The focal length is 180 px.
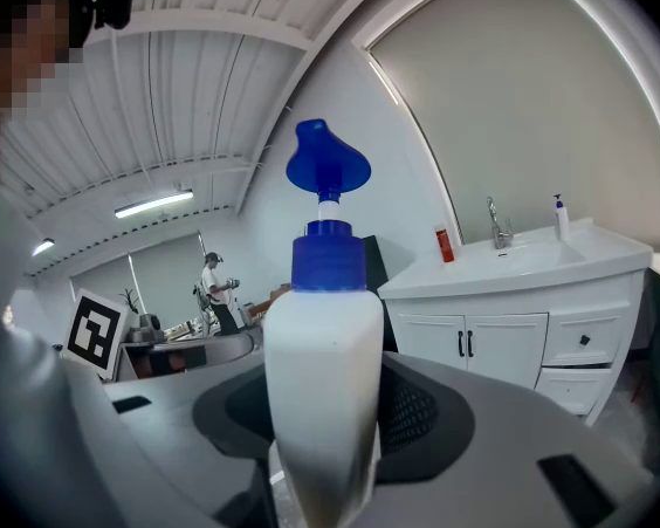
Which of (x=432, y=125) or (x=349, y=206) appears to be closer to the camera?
(x=432, y=125)

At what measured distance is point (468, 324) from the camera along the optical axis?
0.526 metres

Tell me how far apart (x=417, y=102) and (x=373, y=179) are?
64.1 centimetres

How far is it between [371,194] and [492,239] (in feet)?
2.763

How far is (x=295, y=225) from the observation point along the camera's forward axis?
2.113m

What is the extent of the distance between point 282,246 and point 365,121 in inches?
75.93

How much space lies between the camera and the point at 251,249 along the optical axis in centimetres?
368.5

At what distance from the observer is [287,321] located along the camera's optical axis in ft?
0.208

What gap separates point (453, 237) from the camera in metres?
0.956

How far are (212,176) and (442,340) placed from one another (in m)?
3.359

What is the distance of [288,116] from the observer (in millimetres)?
1630

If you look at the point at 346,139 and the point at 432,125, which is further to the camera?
the point at 346,139

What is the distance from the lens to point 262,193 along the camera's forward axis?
8.466 feet

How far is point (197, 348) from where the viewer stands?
0.432 feet

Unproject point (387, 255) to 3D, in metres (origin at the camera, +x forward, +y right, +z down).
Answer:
(1.276, 0.431, -0.060)

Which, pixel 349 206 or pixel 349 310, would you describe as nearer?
pixel 349 310

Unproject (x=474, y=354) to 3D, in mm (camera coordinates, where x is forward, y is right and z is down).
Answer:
(526, 556, 355)

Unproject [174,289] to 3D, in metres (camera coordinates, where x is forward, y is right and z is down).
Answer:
(2.865, -3.062, 0.522)

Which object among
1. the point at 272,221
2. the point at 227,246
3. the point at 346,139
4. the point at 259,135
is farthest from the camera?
the point at 227,246

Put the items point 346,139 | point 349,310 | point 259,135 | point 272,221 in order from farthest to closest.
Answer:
1. point 272,221
2. point 259,135
3. point 346,139
4. point 349,310

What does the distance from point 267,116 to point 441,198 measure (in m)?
2.051

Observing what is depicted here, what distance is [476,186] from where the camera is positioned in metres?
0.813

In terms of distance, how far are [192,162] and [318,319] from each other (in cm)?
292.3
